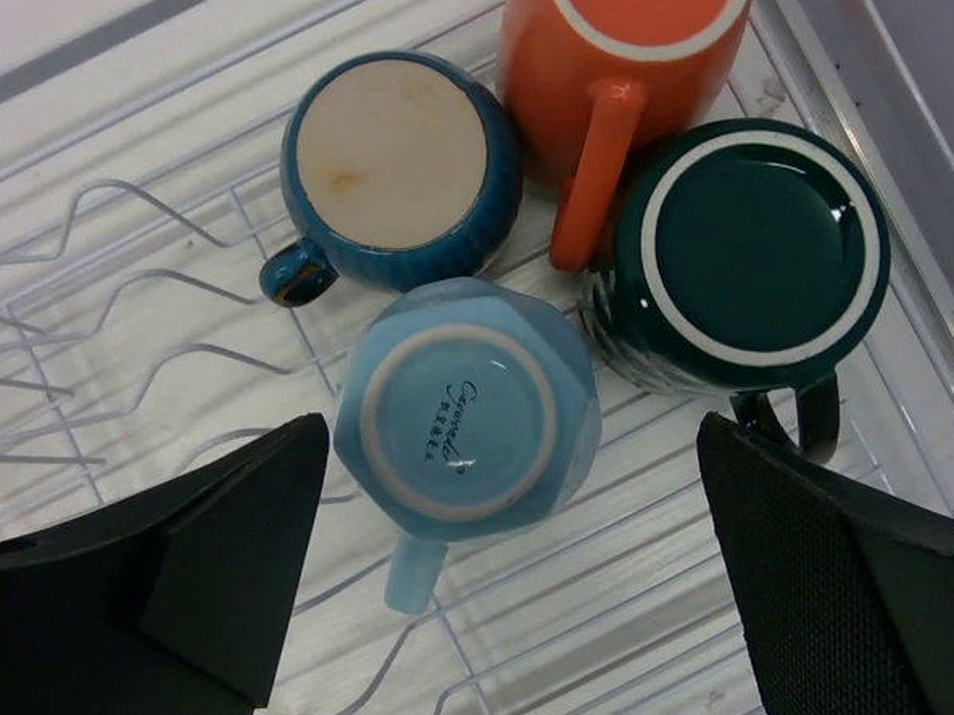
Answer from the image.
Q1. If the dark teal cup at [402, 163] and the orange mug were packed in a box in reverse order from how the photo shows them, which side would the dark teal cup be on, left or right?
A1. right

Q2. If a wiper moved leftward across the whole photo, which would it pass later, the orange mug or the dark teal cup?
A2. the dark teal cup

